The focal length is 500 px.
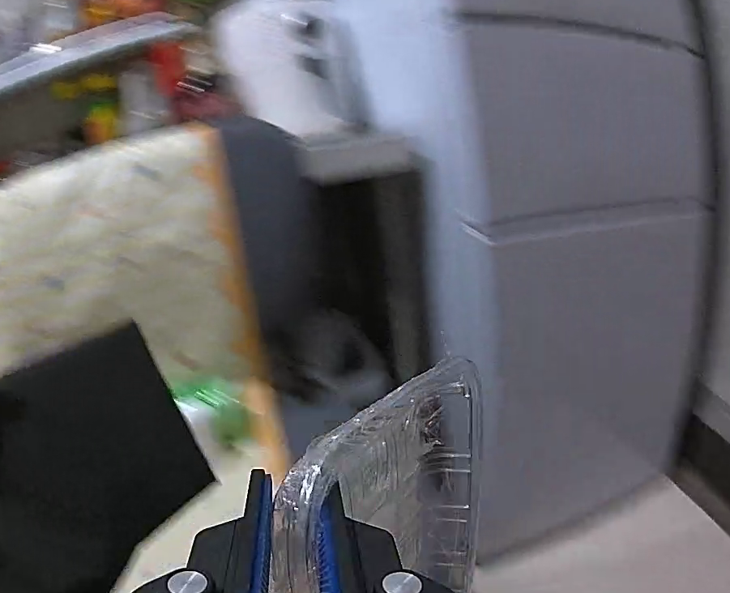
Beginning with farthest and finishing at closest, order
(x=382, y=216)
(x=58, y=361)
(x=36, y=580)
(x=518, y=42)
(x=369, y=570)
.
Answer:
(x=382, y=216)
(x=518, y=42)
(x=58, y=361)
(x=36, y=580)
(x=369, y=570)

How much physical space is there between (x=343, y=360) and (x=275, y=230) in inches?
14.91

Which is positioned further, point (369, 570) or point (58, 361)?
point (58, 361)

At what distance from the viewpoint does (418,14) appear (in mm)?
584

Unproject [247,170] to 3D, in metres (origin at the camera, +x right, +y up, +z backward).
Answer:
(-0.134, 0.151, -0.568)

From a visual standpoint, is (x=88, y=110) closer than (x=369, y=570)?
No

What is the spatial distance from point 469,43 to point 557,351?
1.419ft

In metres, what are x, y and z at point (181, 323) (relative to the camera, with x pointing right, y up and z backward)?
(-0.211, -0.029, -0.550)

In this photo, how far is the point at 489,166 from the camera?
1.900ft

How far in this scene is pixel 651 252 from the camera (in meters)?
0.699

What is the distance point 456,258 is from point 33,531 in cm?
61.2

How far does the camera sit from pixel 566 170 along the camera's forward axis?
0.614 metres

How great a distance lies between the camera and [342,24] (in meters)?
0.870

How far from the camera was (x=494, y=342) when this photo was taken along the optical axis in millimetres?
649

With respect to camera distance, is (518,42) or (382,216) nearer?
(518,42)

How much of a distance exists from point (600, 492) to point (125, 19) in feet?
4.220

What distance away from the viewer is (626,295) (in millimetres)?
705

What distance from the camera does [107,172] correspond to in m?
0.533

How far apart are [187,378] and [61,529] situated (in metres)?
0.380

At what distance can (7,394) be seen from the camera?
18.9 centimetres

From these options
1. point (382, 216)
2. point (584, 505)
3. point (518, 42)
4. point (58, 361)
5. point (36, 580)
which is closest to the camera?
point (36, 580)

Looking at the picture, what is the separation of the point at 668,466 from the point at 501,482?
0.490 meters

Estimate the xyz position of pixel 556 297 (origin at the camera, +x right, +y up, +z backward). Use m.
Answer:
(0.266, 0.004, -0.660)
